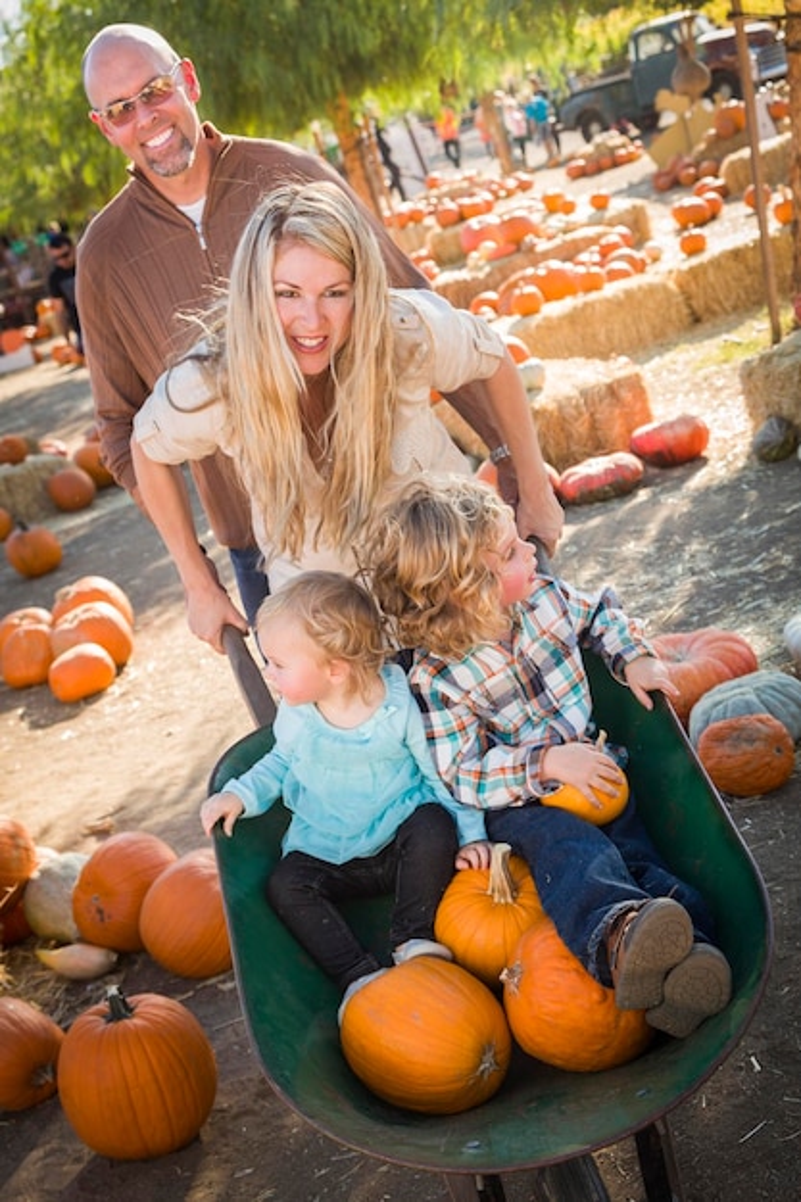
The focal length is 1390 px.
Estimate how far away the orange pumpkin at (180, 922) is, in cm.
419.1
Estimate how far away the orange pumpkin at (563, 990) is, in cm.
224.4
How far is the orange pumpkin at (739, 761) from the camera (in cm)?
402.7
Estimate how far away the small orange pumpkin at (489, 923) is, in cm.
249.2
